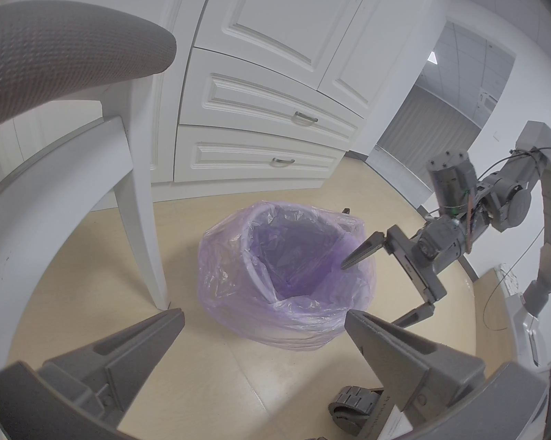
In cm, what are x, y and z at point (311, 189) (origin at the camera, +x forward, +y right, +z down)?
(98.6, 20.3, -17.1)

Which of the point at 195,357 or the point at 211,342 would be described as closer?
the point at 195,357

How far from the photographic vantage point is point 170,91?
30.3cm

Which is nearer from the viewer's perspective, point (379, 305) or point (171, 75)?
point (171, 75)

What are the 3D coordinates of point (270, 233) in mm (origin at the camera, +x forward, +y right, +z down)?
(339, -10, 26)

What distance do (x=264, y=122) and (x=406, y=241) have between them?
0.48 meters

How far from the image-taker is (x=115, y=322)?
0.25 m

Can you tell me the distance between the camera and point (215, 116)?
0.41 metres

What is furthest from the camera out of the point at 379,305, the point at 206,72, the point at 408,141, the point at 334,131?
the point at 408,141

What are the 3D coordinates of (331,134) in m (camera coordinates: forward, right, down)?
(0.700, 0.240, -0.362)

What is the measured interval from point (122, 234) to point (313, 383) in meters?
0.62

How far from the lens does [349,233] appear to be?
34.7 cm

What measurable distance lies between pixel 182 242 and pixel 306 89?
59.0 centimetres

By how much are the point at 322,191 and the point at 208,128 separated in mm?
759

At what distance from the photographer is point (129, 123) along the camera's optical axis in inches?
3.26

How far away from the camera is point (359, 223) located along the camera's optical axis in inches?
14.13

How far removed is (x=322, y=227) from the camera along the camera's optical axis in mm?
351

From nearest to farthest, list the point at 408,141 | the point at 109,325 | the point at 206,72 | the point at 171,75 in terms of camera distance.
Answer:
1. the point at 109,325
2. the point at 171,75
3. the point at 206,72
4. the point at 408,141

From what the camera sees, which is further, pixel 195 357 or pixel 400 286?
pixel 400 286

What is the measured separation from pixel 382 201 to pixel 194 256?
1514 mm

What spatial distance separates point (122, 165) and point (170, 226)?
1.430 ft

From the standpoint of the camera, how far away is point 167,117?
13.48 inches

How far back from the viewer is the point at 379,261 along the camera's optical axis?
76.9 centimetres
